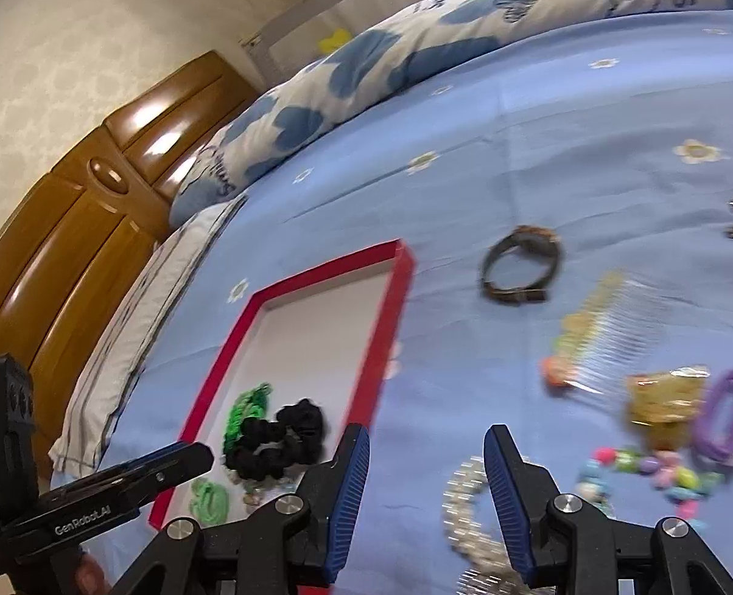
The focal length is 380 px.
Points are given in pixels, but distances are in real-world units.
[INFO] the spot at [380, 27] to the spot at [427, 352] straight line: 91.1 cm
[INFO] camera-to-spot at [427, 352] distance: 25.1 cm
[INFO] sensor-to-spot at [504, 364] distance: 20.8 cm
